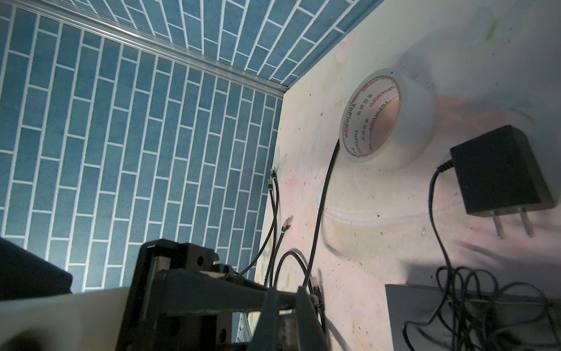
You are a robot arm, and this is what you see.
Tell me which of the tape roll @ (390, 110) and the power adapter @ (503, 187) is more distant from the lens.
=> The tape roll.
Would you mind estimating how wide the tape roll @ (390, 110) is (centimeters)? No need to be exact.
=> 10 centimeters.
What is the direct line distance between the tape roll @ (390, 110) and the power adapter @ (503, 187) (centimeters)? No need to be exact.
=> 15 centimeters.
